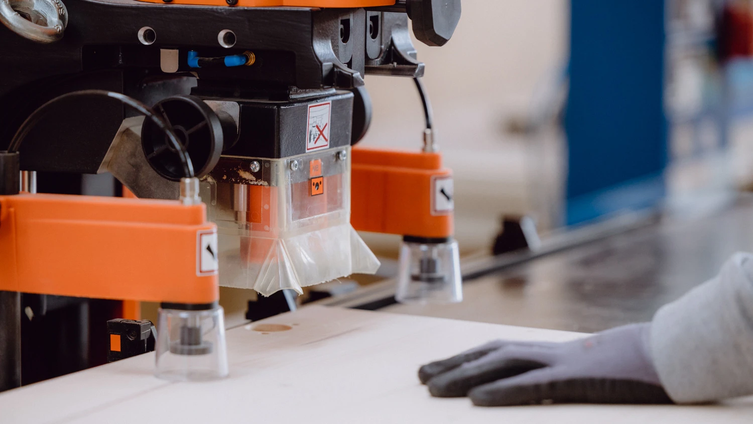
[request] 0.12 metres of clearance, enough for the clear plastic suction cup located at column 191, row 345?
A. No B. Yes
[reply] B
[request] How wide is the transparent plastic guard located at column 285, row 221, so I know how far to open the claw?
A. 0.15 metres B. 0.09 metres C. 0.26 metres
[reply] A
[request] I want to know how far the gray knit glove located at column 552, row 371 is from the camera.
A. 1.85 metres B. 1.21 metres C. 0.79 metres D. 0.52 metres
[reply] B
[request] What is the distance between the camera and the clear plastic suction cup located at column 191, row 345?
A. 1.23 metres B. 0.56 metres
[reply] A
